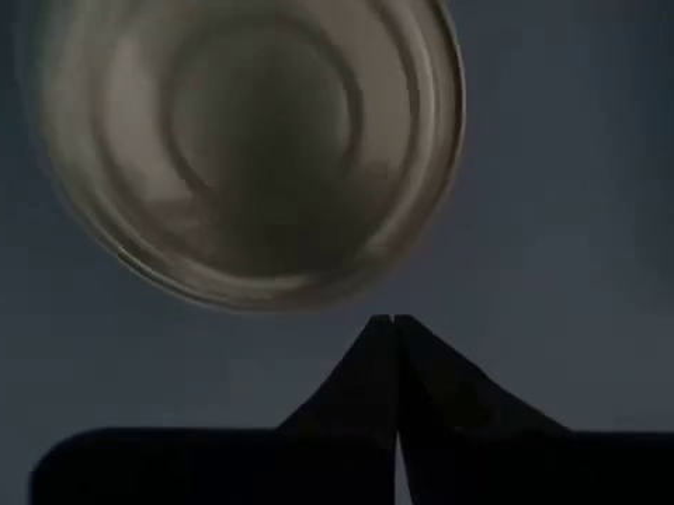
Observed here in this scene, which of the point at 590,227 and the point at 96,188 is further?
the point at 590,227

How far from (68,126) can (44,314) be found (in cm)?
5.6

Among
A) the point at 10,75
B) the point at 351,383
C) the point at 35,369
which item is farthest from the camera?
the point at 35,369

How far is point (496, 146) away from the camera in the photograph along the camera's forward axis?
0.452ft

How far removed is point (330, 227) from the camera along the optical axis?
128 mm

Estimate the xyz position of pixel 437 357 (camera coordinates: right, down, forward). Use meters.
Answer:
(0.018, 0.018, 0.079)

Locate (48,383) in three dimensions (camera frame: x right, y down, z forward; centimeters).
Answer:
(-8.8, 4.0, 14.0)

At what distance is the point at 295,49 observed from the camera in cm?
11.7

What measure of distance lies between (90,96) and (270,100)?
0.04 metres

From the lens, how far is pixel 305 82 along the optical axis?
11.9 cm

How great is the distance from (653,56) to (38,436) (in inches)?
8.87

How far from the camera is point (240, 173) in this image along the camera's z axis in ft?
0.40

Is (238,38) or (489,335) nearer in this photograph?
(238,38)

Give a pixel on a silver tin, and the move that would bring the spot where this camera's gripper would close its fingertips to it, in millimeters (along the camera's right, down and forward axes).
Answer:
(245, 140), offset (-37, -49, 13)

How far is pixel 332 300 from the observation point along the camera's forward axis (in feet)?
0.47

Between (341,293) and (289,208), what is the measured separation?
1.24 inches

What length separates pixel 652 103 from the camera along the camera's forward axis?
0.14 m

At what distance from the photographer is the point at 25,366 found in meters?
0.14
